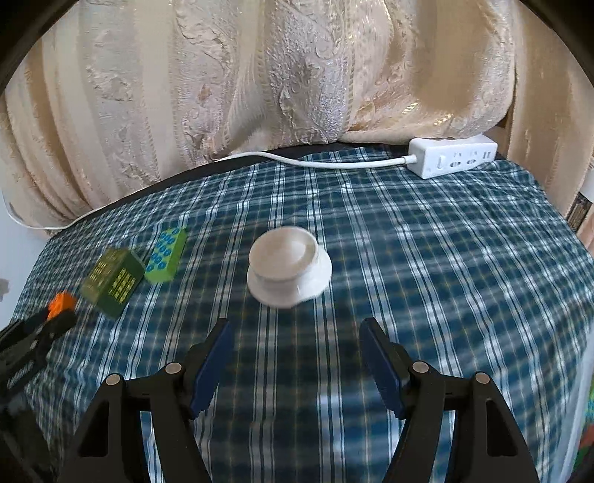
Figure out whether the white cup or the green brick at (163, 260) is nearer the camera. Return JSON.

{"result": "white cup"}

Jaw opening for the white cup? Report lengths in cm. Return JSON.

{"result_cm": 6.4}

